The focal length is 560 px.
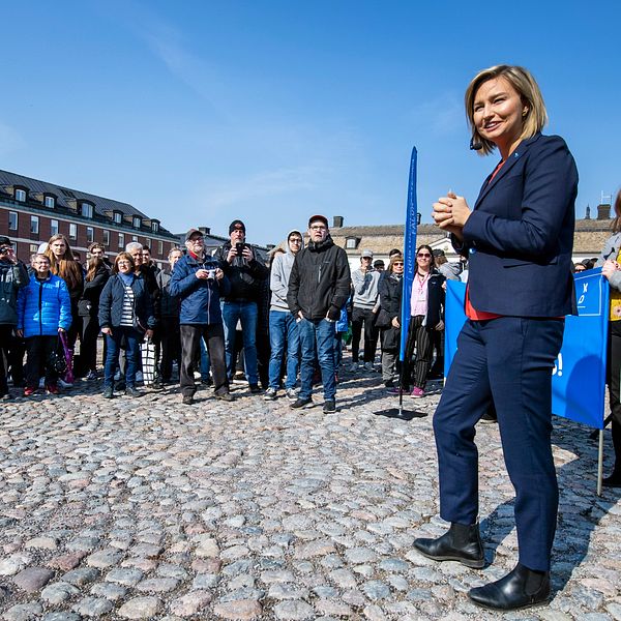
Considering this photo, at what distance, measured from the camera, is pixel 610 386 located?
165 inches

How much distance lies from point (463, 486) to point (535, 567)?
1.46ft

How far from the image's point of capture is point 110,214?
75938mm

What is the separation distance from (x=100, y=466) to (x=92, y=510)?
0.97 m

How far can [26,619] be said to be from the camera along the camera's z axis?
85.4 inches

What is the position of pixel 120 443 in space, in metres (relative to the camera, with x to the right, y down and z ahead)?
(-1.69, 1.18, 5.01)

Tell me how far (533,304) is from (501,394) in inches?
15.6

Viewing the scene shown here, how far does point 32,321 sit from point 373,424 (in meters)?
4.78

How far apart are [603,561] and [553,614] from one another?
0.69 metres

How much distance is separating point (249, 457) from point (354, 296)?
7249 mm

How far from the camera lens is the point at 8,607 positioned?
89.0 inches

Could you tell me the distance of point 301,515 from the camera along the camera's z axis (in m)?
3.32

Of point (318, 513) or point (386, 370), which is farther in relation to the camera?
point (386, 370)

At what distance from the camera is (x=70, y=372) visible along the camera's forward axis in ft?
27.5

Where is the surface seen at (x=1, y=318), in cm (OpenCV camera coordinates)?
(-393, 10, 719)

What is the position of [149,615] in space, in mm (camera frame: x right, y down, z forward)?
(-633, 1198, 2221)

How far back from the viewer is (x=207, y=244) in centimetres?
7262

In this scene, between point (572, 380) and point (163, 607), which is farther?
point (572, 380)

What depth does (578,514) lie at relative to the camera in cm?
347

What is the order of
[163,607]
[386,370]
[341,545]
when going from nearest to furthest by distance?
[163,607] < [341,545] < [386,370]

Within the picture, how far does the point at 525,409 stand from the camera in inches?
90.0

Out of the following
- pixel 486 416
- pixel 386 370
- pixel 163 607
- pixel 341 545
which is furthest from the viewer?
pixel 386 370

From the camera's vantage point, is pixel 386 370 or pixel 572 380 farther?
pixel 386 370
